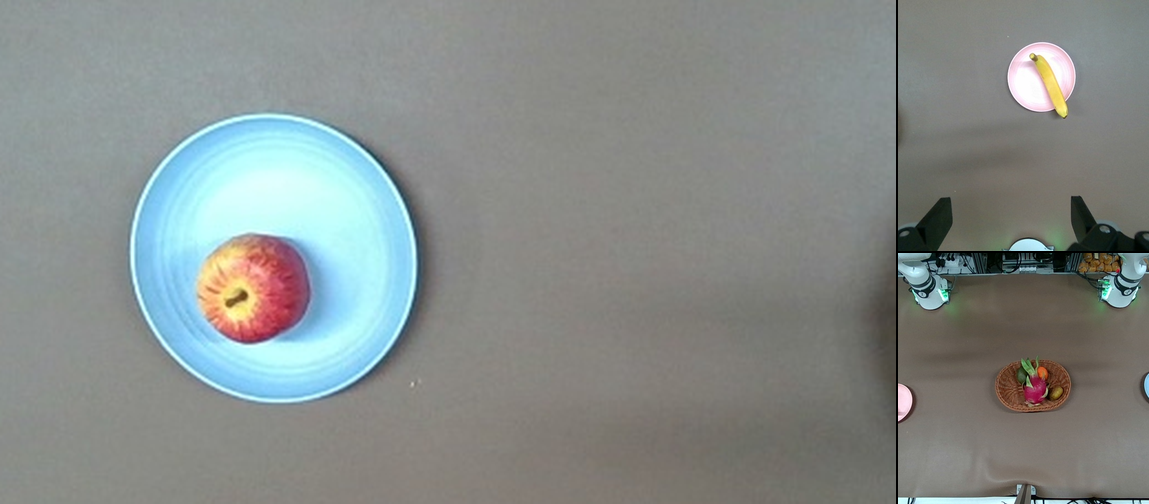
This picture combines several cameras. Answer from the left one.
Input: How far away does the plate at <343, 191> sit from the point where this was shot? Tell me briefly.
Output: I'd estimate 23.6 in.
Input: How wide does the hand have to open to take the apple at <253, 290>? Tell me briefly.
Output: My estimate is 2.9 in.
